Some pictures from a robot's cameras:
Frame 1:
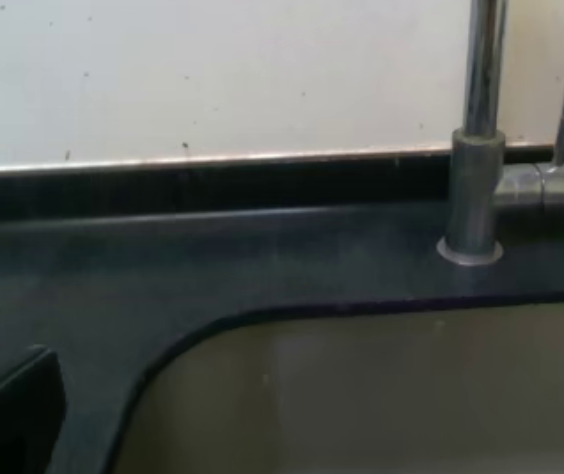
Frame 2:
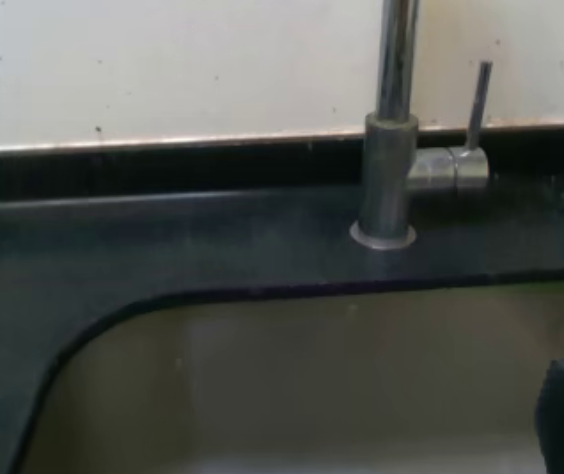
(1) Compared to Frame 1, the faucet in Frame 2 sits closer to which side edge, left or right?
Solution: Left
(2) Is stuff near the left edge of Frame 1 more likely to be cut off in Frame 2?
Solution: Yes
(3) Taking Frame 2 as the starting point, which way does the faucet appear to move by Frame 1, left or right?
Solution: Right
